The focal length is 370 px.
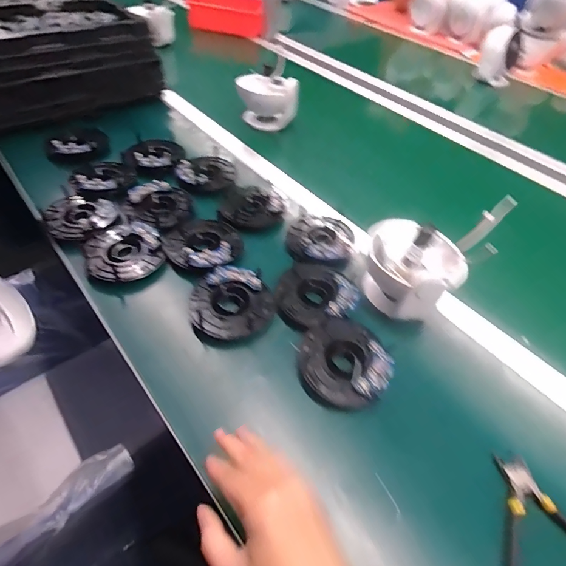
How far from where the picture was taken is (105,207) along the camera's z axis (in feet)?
1.773

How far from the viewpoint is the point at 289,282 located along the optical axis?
19.21 inches

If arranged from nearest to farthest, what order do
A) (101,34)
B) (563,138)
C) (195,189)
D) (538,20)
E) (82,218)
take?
1. (82,218)
2. (195,189)
3. (101,34)
4. (538,20)
5. (563,138)

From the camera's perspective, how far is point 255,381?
416mm

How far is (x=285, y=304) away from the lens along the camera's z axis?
18.43 inches

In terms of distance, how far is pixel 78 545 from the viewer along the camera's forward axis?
457 millimetres

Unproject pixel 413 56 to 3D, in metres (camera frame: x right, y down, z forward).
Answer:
(0.485, -0.843, 1.386)

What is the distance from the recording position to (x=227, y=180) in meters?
0.622

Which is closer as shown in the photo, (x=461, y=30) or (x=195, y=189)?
(x=195, y=189)

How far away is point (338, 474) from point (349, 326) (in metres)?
0.159

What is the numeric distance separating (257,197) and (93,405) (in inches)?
20.79

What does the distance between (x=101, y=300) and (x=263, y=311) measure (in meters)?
0.209

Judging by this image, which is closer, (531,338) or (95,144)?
(95,144)

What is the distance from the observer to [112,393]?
75.6 cm

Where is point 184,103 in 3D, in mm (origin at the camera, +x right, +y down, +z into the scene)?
(-215, -393, 815)

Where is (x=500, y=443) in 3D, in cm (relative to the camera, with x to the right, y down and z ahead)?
(21.5, 15.8, 36.7)

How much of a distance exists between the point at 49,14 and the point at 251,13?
59.8 centimetres

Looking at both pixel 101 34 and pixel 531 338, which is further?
pixel 531 338

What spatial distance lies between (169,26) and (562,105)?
4.007 ft

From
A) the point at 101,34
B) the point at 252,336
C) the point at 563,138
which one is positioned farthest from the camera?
the point at 563,138

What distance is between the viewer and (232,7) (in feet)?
3.707

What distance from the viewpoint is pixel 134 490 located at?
499mm

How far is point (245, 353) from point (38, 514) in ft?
1.032
